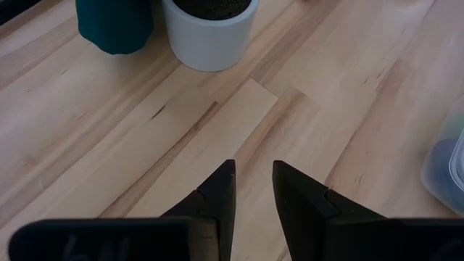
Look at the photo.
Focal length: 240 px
- Compute the lateral displacement of the white pot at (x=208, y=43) from the center of the fingertips. Measure in cm.
- For the white pot: 3.5 cm to the left.
- Forward distance along the gripper's pointing direction, fingertips to the white pot, in cm?
- Looks like 14.5 cm.
